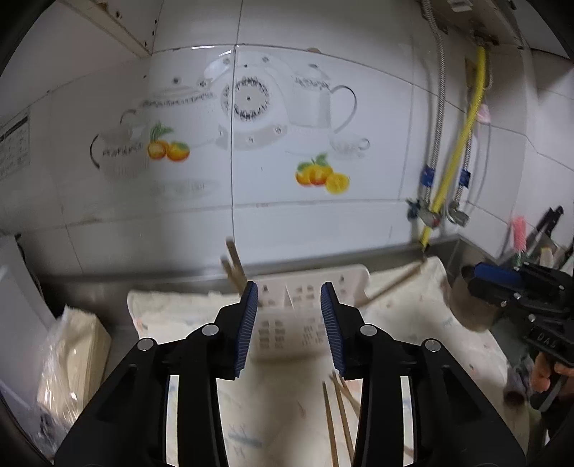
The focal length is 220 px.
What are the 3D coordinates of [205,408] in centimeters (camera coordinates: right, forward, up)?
(-2.3, 4.3, -4.8)

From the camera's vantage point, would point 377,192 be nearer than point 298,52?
No

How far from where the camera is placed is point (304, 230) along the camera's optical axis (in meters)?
0.368

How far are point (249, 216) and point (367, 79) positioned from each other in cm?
29.2

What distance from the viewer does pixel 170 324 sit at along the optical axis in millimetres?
313

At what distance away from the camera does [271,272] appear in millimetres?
356

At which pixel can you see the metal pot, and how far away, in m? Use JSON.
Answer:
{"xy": [466, 305], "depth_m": 0.336}

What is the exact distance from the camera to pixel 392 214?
41.1 cm

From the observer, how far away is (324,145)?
311mm

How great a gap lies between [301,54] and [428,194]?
34.4 centimetres

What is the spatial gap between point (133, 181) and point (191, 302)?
202mm

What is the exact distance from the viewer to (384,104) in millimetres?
302

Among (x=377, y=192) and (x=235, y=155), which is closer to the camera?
(x=235, y=155)

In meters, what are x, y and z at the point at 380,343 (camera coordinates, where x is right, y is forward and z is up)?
(0.033, 0.068, -0.040)

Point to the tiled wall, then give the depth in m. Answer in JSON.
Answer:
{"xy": [323, 223], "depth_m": 0.372}

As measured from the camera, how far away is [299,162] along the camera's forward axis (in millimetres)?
313

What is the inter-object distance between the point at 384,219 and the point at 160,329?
461 millimetres

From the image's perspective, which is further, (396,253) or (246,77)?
(396,253)

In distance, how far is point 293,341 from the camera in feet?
0.929

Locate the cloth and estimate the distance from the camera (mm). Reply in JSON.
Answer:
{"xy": [187, 316], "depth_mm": 317}
